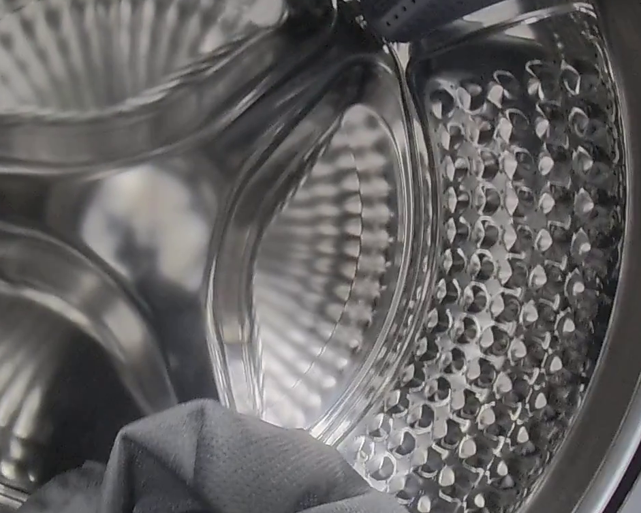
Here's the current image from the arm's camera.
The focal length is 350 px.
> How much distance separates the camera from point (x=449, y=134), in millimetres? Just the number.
302
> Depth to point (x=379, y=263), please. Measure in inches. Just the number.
13.5
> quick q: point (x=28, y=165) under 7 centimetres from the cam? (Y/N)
N
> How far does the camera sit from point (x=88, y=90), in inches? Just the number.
7.0
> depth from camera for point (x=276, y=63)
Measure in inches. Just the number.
9.6
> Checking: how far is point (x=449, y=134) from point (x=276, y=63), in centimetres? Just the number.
14.9
